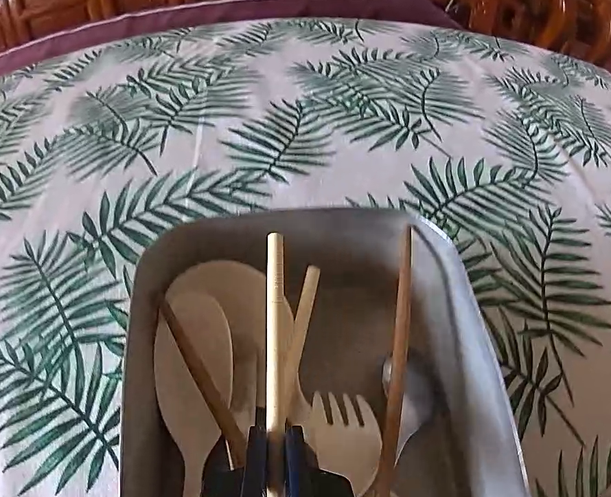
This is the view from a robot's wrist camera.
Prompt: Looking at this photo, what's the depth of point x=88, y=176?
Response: 0.269 m.

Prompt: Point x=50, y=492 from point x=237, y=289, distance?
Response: 0.121 m.

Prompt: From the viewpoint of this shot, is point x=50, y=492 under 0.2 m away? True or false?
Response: True.

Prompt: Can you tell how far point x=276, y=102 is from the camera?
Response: 0.333 m.

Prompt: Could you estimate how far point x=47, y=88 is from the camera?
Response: 0.384 m.

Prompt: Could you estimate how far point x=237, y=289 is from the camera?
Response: 0.167 m.

